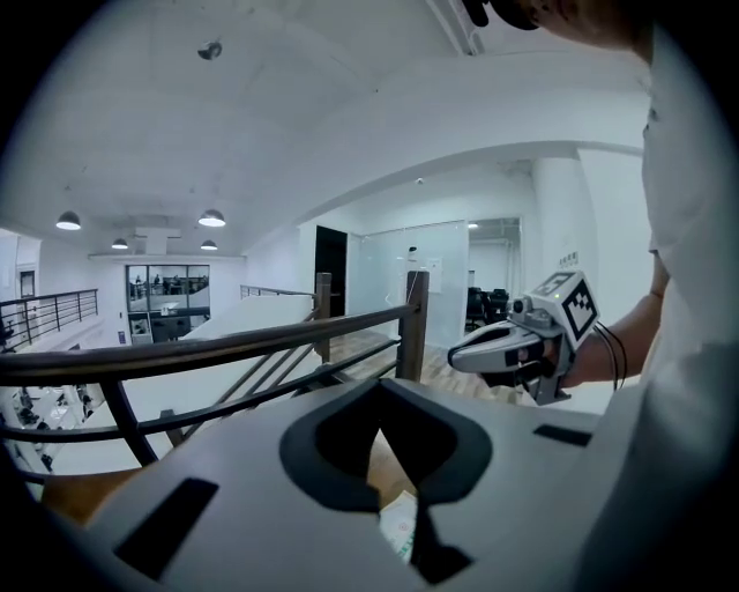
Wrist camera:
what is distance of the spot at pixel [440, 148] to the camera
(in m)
1.08 meters
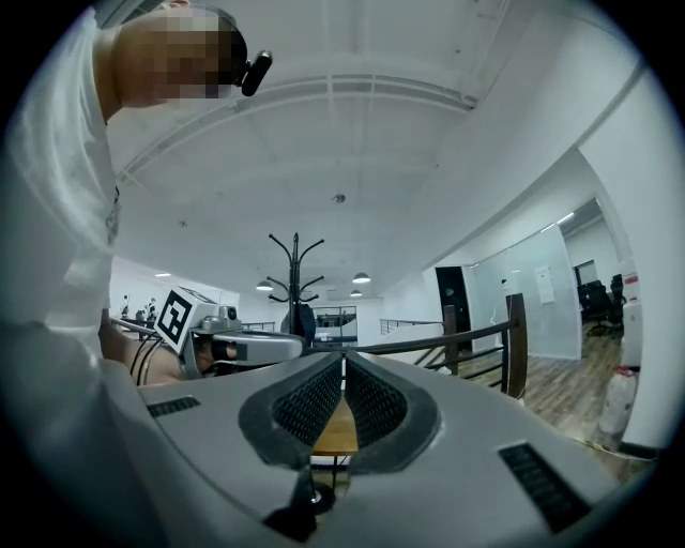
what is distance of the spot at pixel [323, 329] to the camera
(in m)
6.55 meters
